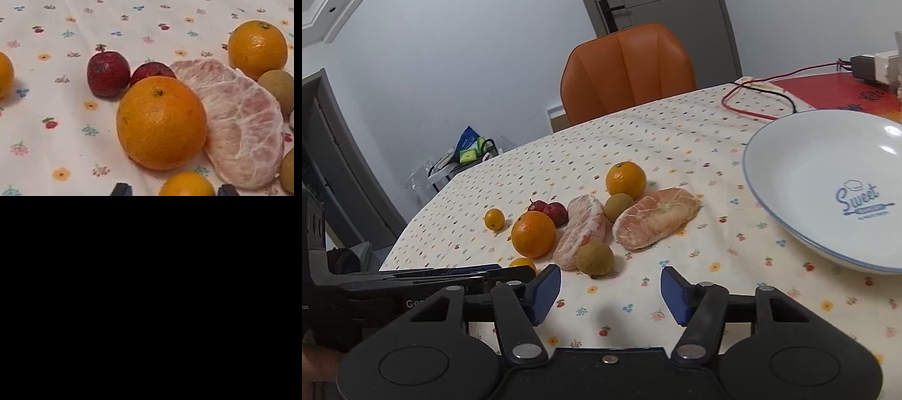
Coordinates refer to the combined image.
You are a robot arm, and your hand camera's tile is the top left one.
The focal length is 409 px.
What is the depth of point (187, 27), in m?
0.301
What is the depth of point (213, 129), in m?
0.208
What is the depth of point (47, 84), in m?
0.222
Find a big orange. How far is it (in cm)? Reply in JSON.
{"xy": [160, 122], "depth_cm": 17.6}
